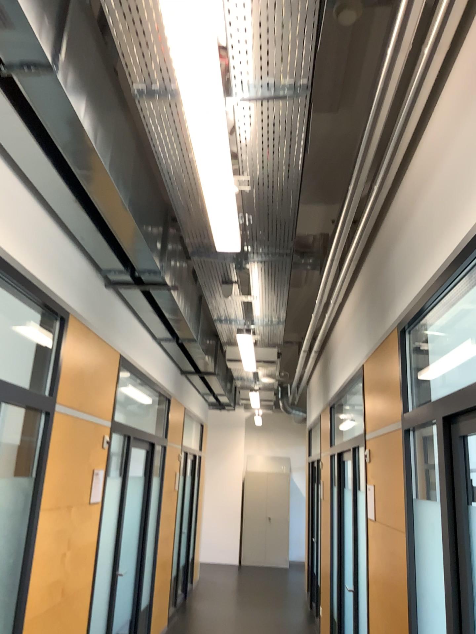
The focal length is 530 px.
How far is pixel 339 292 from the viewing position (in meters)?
4.51

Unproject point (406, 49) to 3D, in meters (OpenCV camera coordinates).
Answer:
(0.67, -1.03, 2.11)

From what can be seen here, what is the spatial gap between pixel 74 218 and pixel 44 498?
1.44 metres

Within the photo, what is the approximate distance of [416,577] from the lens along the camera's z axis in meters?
2.35

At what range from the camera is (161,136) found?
7.99 feet

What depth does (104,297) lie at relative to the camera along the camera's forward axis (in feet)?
11.8

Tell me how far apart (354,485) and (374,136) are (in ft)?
8.64

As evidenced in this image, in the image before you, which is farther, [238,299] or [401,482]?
[238,299]

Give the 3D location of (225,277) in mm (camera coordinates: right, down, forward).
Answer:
(-86, -248, 3998)

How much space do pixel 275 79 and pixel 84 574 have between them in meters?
3.05

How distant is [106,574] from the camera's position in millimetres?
3830

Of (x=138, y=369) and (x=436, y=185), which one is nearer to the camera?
(x=436, y=185)

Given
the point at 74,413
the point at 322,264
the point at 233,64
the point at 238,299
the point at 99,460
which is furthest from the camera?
the point at 238,299

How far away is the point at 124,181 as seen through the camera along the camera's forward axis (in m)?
2.59

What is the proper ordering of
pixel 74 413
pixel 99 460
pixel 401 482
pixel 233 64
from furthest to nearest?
pixel 99 460, pixel 74 413, pixel 401 482, pixel 233 64

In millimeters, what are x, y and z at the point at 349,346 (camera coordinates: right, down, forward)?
(956, 310, 4512)

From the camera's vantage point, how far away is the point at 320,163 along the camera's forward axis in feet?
11.7

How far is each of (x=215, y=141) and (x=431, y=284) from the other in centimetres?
107

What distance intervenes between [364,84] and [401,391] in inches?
73.2

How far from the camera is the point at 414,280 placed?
249cm

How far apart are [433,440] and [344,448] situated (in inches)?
97.5

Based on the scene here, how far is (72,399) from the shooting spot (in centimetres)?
309
